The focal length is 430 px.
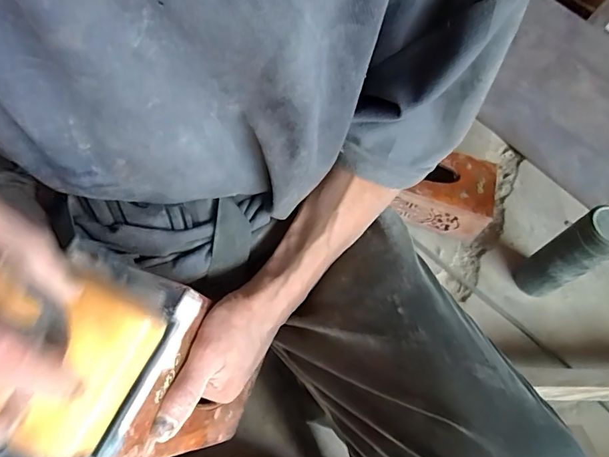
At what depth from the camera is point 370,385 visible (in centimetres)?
29.0

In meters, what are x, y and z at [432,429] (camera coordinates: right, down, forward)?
(0.076, 0.120, 0.257)

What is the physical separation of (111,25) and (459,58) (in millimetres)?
189

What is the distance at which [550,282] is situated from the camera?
2.307ft

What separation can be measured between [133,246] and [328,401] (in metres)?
0.197

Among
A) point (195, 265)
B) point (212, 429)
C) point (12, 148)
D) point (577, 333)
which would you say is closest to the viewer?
point (12, 148)

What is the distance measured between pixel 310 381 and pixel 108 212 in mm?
212

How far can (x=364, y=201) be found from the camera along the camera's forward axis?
1.108ft

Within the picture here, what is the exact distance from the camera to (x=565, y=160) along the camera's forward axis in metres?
0.890

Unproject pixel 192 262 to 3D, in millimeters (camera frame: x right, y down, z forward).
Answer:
(-92, 28, 360)

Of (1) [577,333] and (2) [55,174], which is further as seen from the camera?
(1) [577,333]

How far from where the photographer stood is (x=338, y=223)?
0.336m

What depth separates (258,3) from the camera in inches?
7.92

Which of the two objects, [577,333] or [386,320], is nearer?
[386,320]

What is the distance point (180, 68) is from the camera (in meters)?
0.249

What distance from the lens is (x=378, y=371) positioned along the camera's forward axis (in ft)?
0.954

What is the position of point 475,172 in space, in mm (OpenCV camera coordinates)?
(301, -100, 760)

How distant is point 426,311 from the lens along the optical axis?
0.985 feet

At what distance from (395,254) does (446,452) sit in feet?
0.474

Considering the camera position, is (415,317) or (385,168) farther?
(385,168)

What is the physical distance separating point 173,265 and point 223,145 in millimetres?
117

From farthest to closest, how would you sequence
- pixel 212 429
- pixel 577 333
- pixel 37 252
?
1. pixel 577 333
2. pixel 212 429
3. pixel 37 252

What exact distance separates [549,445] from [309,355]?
0.172m
